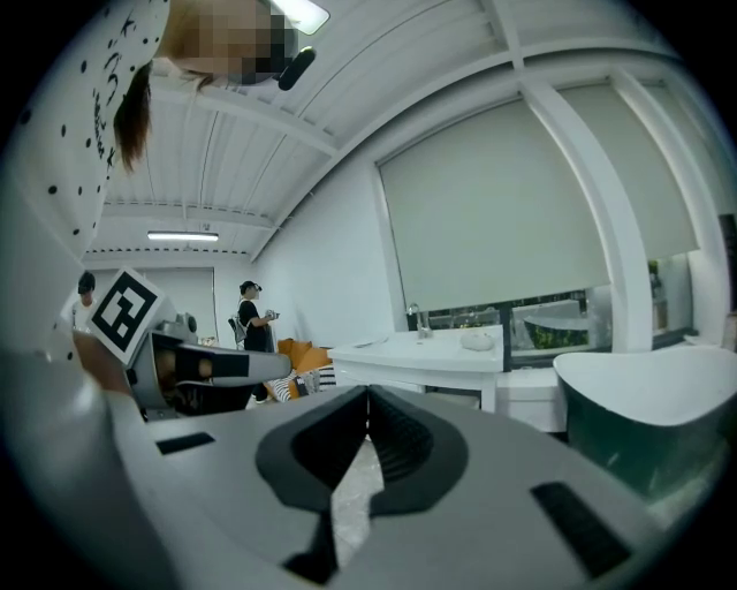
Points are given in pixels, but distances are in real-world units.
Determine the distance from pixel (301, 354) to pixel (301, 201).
2.16 m
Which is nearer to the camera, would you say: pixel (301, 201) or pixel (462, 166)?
Pixel (462, 166)
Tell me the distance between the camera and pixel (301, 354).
1.97 m
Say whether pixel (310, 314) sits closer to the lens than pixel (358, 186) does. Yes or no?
No
